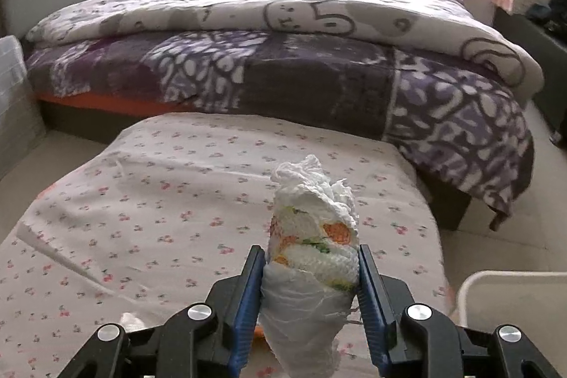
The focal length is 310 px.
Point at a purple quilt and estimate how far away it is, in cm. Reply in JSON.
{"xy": [451, 115], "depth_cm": 45.5}
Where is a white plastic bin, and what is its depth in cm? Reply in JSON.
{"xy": [556, 309], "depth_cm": 30.2}
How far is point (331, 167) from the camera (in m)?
0.42
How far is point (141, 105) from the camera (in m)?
0.67
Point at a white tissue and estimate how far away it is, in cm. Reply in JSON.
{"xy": [309, 282], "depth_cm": 9.7}
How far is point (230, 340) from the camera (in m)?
0.07
